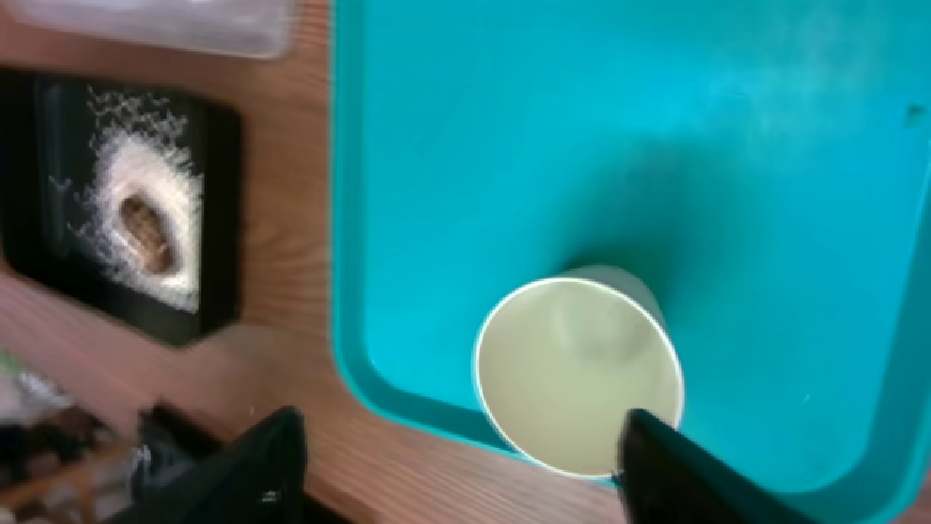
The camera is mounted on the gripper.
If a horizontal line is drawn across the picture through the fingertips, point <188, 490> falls below it.
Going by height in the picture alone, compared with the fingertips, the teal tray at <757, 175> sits higher.
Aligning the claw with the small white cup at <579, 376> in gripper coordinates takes 0.058m right and 0.078m down.
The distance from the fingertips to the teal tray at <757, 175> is 0.194m.
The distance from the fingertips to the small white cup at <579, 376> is 0.153m.
